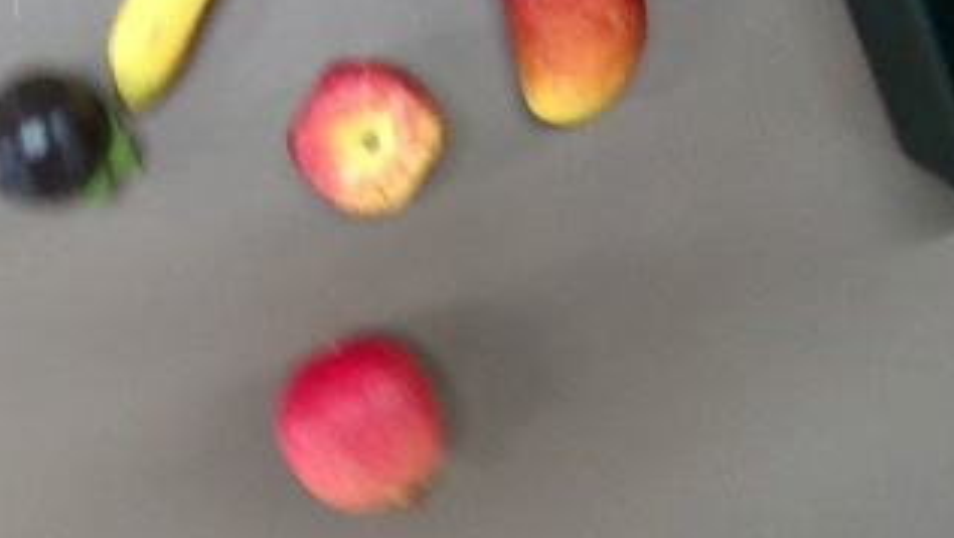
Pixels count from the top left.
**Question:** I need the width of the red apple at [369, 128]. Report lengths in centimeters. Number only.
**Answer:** 6.1

